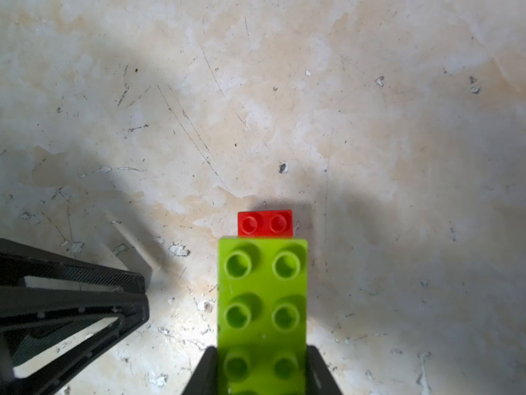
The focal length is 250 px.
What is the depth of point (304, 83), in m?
0.165
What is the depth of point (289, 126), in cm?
16.4
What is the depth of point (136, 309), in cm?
13.3
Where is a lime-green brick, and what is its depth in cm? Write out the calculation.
Position in the image: (261, 265)
Edges: (218, 334), (305, 336)
Size in pixels = sqrt((305 - 218)^2 + (336 - 334)^2) = 87 px
Physical size ≈ 3.0 cm
Depth = focal length * physical size / size in pixels = 250 * 3.0 / 87 = 8.6 cm
